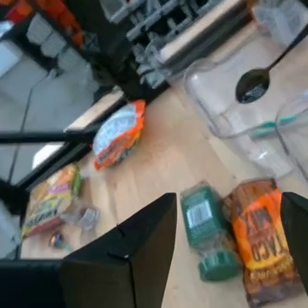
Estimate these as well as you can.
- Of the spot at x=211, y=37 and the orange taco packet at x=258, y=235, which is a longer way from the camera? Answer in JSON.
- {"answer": "spot at x=211, y=37"}
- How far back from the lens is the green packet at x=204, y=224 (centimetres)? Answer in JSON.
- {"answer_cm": 29.4}
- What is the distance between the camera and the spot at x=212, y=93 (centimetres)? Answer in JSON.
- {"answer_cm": 48.6}
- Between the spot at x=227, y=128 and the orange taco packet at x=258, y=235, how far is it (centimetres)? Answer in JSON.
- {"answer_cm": 19.3}
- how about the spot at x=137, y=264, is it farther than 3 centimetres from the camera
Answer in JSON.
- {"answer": true}
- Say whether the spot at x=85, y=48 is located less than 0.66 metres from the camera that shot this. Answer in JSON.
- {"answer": true}
